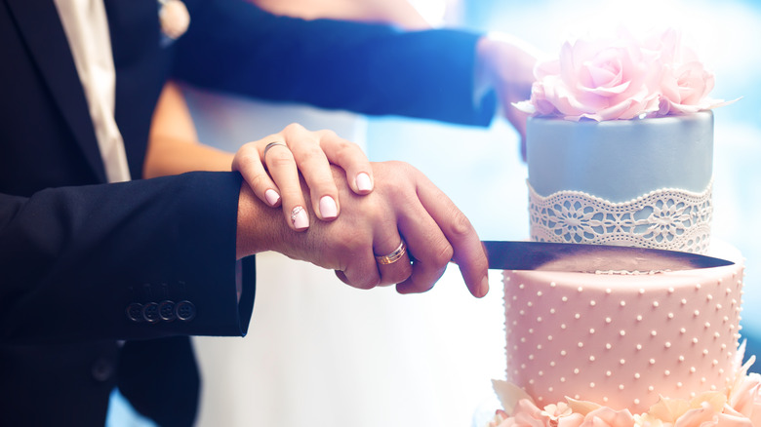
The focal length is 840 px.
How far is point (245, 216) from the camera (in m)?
0.56
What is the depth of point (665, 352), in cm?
56.5
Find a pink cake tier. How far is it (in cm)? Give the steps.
Position in the image: (621, 334)
Edges: (508, 340), (737, 330)
Apparent span = √((737 − 508)² + (340 − 330)²) = 229 px
Real span ≈ 15.7 cm
Distance from the camera = focal length × real span ÷ apparent span = 840 × 15.7 ÷ 229 = 57.6 cm
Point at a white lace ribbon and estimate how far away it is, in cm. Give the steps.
Position in the image: (625, 219)
Edges: (530, 217), (709, 221)
Apparent span = √((709 − 530)² + (221 − 217)²) = 179 px
Real span ≈ 12.7 cm
Distance from the camera = focal length × real span ÷ apparent span = 840 × 12.7 ÷ 179 = 59.6 cm
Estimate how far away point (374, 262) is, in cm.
56.0
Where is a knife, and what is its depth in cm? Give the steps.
Position in the image: (591, 258)
Edges: (488, 254), (732, 262)
Apparent span = √((732 − 488)² + (262 − 254)²) = 244 px
Real span ≈ 17.0 cm
Distance from the camera = focal length × real span ÷ apparent span = 840 × 17.0 ÷ 244 = 58.5 cm
